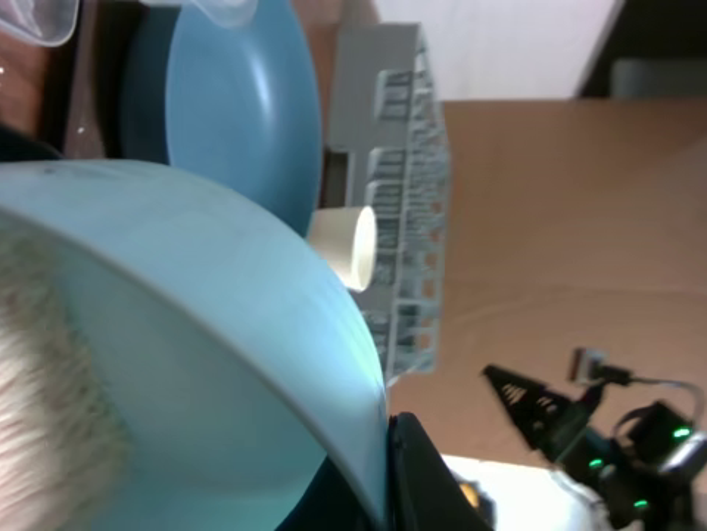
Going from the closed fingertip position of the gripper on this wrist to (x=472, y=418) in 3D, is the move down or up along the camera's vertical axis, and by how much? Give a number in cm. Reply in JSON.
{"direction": "down", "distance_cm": 30.4}

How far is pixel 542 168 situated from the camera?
40.56 inches

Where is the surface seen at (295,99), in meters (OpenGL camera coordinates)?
(-0.046, 0.133, -0.387)

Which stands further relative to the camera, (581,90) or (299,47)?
(581,90)

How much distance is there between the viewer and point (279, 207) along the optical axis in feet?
1.325

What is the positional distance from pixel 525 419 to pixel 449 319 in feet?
1.943

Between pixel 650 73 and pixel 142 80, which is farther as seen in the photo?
pixel 650 73

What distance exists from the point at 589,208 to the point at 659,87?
0.295m

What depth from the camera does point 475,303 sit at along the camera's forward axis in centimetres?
105.3

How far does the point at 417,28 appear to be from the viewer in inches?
22.13

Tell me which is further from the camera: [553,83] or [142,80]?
[553,83]

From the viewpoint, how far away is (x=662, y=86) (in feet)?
3.215

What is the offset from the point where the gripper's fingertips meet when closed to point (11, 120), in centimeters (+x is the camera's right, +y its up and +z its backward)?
(-14.7, 9.5, -11.0)

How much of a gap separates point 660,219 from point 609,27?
41.7cm

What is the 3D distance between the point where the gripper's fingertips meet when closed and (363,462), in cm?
2.9

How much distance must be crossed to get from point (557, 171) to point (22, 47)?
1.011 m

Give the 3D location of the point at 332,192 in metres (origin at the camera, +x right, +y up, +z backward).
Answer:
(-0.025, 0.086, -0.567)

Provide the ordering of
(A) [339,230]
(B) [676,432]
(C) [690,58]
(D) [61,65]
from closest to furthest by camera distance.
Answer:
(D) [61,65], (A) [339,230], (B) [676,432], (C) [690,58]

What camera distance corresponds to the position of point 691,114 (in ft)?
3.149

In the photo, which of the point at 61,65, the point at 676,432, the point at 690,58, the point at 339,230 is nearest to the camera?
the point at 61,65

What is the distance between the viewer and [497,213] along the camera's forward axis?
1048 mm

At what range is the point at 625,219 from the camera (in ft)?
3.231

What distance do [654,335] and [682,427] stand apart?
0.566 meters

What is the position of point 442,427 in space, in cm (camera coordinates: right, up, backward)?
(20.0, -36.1, -106.1)

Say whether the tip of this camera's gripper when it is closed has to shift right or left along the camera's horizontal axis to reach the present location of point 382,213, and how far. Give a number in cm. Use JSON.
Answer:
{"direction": "right", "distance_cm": 2.9}

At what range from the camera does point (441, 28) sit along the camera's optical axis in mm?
799

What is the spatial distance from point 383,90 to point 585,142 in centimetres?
65.1
